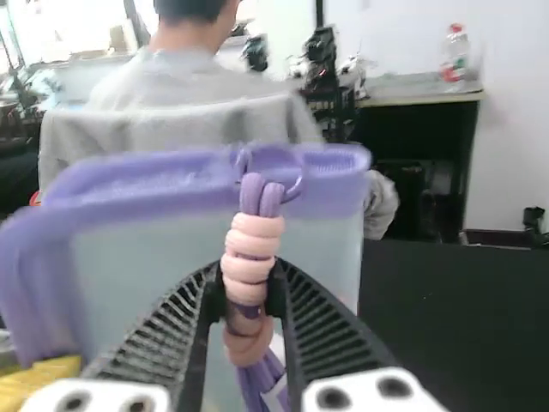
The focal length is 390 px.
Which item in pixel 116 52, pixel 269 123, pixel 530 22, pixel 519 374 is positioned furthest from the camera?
pixel 116 52

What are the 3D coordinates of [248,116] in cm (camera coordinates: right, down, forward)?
(-3.4, -13.8, 62.4)

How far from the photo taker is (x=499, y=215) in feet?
5.159

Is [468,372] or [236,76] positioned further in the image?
[236,76]

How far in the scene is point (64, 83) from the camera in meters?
2.397

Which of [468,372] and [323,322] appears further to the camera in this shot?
[468,372]

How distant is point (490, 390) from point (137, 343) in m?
0.274

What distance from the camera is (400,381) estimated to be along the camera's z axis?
7.7cm

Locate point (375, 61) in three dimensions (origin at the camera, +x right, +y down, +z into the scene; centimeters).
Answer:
(45.5, -60.8, 168.4)

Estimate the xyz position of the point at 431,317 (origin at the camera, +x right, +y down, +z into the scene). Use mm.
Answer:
(139, 99, 336)

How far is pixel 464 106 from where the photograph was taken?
1427 mm

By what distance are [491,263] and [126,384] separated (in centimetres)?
39.7

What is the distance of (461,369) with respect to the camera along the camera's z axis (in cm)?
28.7

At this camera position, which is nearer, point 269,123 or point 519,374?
point 519,374

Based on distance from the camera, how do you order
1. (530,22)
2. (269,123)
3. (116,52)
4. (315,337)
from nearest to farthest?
(315,337) < (269,123) < (530,22) < (116,52)

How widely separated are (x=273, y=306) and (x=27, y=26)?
2832mm

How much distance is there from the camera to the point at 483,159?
1518 mm

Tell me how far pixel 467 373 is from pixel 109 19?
2428 mm

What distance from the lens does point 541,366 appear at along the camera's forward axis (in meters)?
0.279

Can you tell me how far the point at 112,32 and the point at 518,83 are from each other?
6.584 ft

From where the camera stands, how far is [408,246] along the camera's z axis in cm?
42.8

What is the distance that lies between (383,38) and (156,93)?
1.293 meters

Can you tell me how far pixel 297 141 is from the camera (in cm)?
67.4
